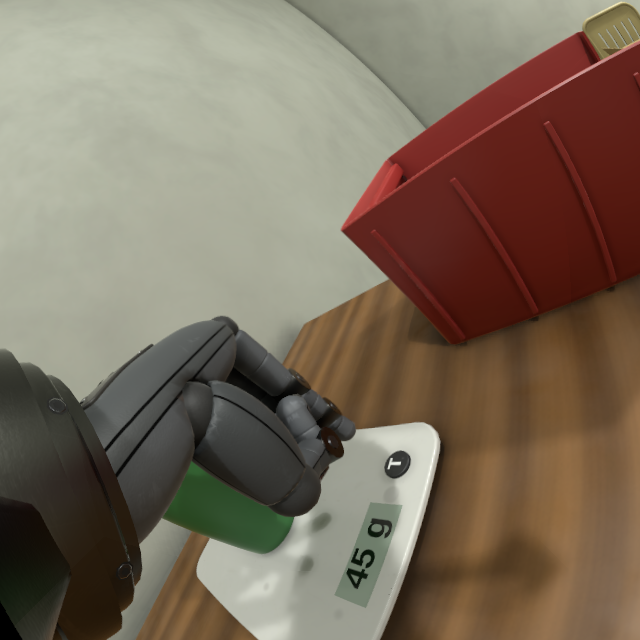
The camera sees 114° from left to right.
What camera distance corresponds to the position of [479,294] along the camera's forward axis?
18.9 cm

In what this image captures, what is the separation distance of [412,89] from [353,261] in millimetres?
1619

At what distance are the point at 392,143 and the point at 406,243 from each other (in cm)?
127.5

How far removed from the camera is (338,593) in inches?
5.01

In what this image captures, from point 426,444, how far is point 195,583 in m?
0.287

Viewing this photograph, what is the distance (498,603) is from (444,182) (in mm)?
204

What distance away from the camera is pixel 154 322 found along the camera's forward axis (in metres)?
0.409

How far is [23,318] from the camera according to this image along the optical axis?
0.938 feet

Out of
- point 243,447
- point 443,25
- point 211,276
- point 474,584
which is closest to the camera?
point 243,447

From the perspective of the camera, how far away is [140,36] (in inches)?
20.93

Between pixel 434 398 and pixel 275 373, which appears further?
pixel 434 398

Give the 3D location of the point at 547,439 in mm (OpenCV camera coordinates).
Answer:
(115, 61, 126)

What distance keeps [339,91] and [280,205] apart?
857 mm

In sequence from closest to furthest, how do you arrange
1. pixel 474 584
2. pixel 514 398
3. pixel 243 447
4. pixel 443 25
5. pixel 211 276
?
pixel 243 447, pixel 474 584, pixel 514 398, pixel 211 276, pixel 443 25

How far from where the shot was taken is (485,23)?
3.535 feet

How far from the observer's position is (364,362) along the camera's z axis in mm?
319

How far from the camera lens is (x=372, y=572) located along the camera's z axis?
12.6cm

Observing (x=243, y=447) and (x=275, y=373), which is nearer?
(x=243, y=447)

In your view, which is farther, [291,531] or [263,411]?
[291,531]

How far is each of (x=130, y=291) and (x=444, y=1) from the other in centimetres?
212.6

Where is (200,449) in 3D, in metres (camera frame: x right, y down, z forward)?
(-0.030, 0.032, 0.071)

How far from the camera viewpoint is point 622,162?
92 millimetres

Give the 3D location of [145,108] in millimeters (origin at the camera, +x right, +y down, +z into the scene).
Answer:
(-362, -439, 494)
